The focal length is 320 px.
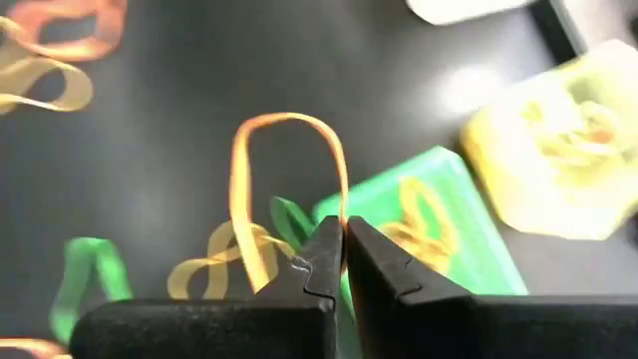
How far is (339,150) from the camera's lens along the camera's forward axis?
27.1 cm

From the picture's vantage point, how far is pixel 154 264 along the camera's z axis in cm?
21.4

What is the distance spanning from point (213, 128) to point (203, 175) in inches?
1.45

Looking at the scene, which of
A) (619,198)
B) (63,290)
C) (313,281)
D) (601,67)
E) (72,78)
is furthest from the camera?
(601,67)

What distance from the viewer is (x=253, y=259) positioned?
23.2cm

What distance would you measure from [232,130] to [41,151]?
123mm

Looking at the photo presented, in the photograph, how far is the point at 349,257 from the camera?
0.310 ft

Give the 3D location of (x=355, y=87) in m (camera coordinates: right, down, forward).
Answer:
(0.034, -0.080, 0.289)

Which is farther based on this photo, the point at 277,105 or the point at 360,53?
the point at 360,53

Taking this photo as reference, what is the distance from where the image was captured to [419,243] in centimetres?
25.6

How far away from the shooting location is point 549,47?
38.0 centimetres

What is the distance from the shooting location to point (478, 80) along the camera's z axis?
33.5 centimetres

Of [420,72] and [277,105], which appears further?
[420,72]

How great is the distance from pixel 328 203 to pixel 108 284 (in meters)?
0.156

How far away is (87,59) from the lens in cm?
22.9

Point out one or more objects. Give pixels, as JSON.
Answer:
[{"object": "orange rubber band", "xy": [284, 159]}]

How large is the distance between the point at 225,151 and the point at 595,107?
38.1 cm

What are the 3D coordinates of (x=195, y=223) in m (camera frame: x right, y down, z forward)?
(-0.085, 0.033, 0.227)
